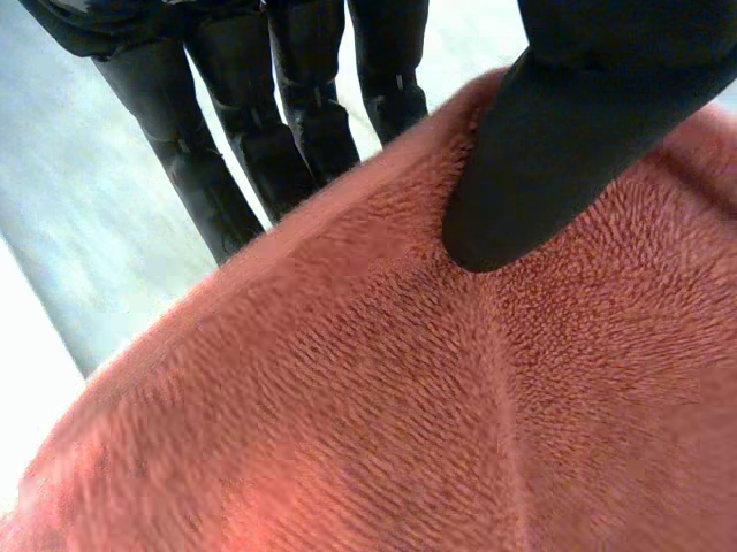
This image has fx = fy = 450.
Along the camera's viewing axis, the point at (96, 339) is 66.3 centimeters out.
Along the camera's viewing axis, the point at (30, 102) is 81.4 centimeters out.
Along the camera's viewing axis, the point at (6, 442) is 54.3 centimeters out.
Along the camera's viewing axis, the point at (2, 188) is 76.8 centimeters out.
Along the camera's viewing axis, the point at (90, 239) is 71.5 centimeters out.
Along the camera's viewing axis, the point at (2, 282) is 67.4 centimeters out.
